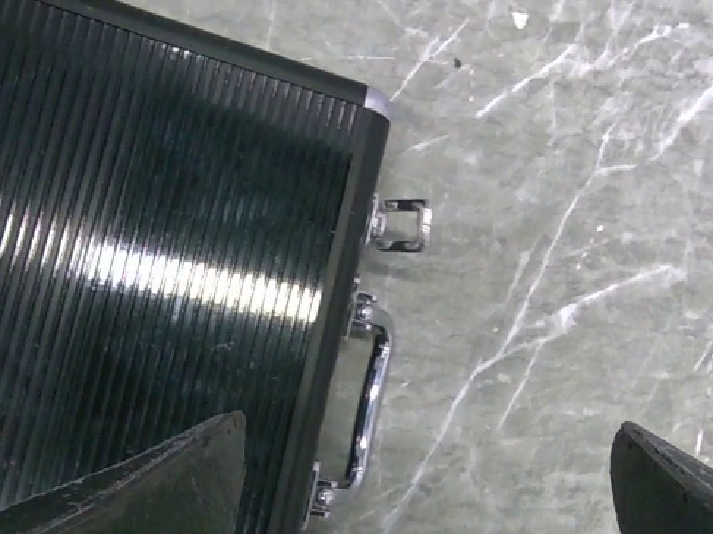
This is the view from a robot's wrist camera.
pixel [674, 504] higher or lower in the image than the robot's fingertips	Lower.
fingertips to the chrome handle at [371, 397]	20 centimetres.
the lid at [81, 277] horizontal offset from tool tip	15 centimetres to the left.
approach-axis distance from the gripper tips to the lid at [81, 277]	10 centimetres.
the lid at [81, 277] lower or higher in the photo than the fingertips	Higher.
